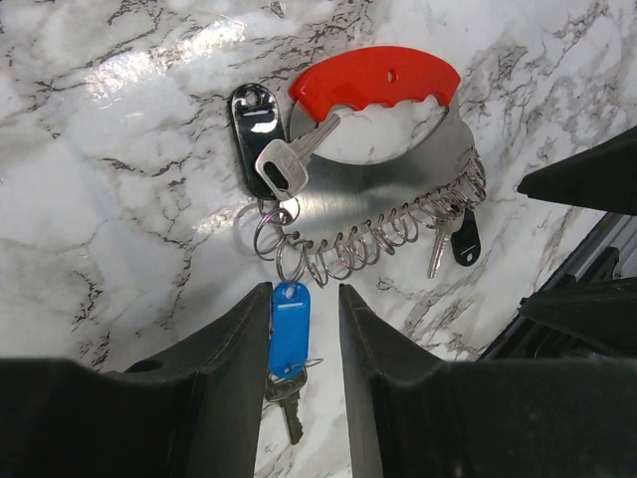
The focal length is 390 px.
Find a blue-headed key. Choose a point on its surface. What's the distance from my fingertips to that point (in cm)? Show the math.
Where the fingertips would meet: pixel (304, 293), depth ≈ 14.9 cm
Blue-headed key: pixel (291, 298), depth ≈ 19.1 cm
Forward = object depth - fingertip depth = 19.1 - 14.9 = 4.2 cm
Right of the fingertips ≈ -0.8 cm
Down from the fingertips ≈ 0.8 cm
Straight-line distance = sqrt(forward^2 + right^2 + down^2) = sqrt(4.2^2 + (-0.8)^2 + 0.8^2) = 4.3 cm
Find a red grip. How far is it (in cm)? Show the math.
Position in the image: (383, 75)
Edges: (369, 47), (376, 103)
Span in the image = sqrt((376 - 369)^2 + (103 - 47)^2) = 56 px
Physical span ≈ 2.6 cm
Distance = focal length * physical span / span in the image = 390 * 2.6 / 56 = 18.1 cm
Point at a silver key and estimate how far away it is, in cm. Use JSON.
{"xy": [282, 161], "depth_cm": 16.9}
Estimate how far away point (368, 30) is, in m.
0.192
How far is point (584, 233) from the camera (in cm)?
40.4
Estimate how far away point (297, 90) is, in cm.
16.7
